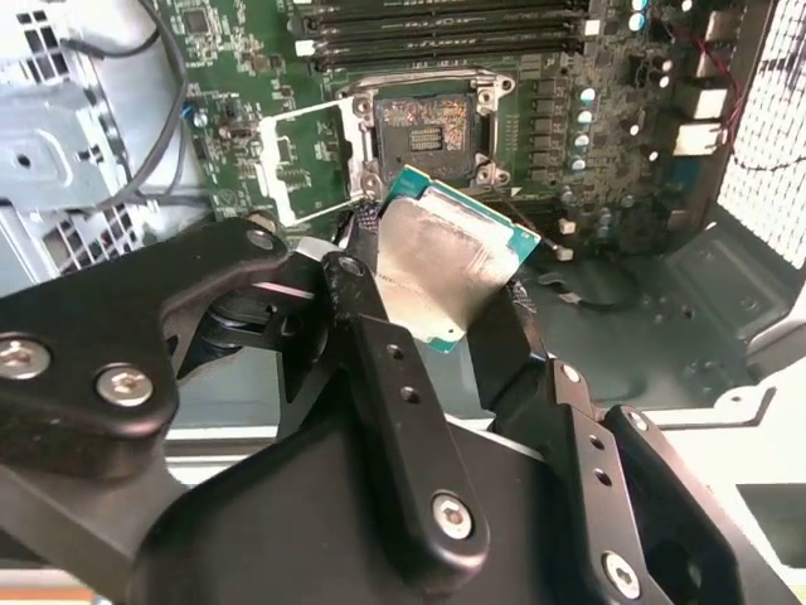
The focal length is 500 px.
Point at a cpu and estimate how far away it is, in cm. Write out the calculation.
Location: (447, 259)
Edges: (378, 231), (491, 294)
Size in the image = √((491 - 378)² + (294 - 231)²) = 129 px
True size ≈ 3.9 cm
Depth = focal length × true size / size in the image = 500 × 3.9 / 129 = 15.1 cm
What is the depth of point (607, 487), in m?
0.082
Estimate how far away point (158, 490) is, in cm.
6.0
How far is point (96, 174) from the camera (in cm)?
23.2
